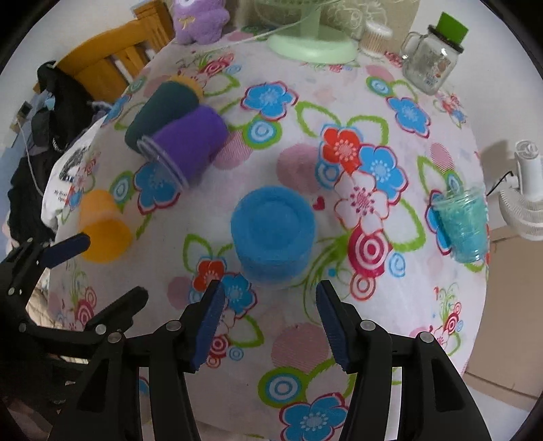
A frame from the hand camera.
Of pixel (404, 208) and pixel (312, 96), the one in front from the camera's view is pixel (404, 208).
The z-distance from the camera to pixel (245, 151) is 9.1 in.
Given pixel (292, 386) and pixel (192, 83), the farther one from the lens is pixel (192, 83).
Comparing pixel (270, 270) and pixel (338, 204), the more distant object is pixel (338, 204).
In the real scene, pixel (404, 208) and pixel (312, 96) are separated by 7.7 in, point to point.
